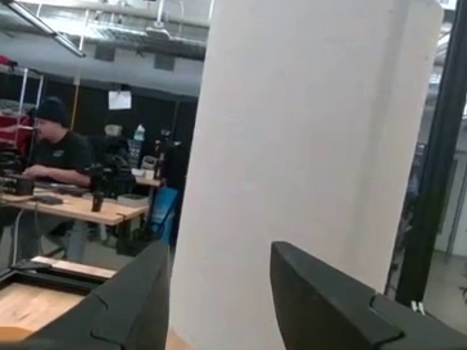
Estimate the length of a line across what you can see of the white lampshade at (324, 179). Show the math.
Real size: about 14.2 cm
Opposite edges: (191, 154), (404, 194)
Size in the image = sqrt((404 - 191)^2 + (194 - 154)^2) = 217 px
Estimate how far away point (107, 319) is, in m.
0.065
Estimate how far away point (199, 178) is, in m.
0.293
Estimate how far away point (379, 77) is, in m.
0.239
